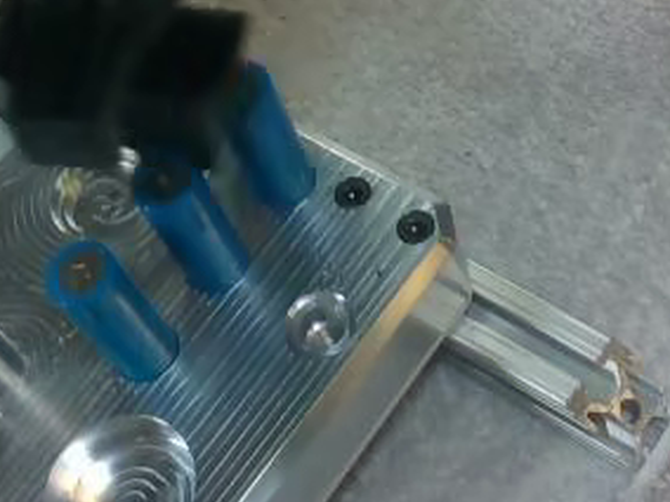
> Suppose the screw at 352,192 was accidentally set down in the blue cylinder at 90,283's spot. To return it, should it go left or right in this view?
right
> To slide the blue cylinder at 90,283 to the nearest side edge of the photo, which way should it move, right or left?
left
